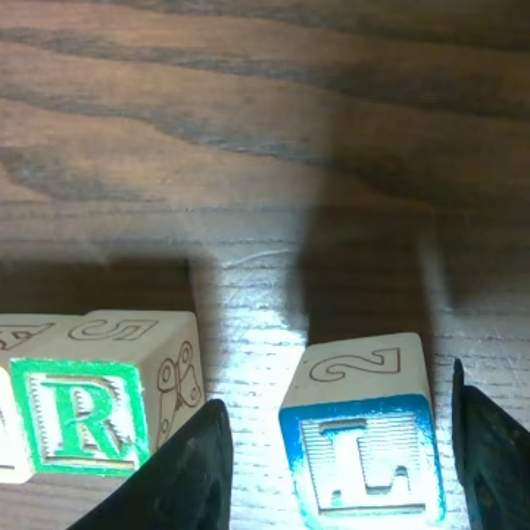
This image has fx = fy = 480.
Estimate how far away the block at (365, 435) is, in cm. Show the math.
Physical span: about 2.9 cm
Edge pixels: (285, 446), (432, 426)
Apparent span = sqrt((432 - 285)^2 + (446 - 426)^2) = 148 px
Depth = focal length * physical span / apparent span = 480 * 2.9 / 148 = 9.4 cm
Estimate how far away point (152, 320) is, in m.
0.119
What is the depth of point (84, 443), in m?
0.103
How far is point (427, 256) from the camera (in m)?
0.114
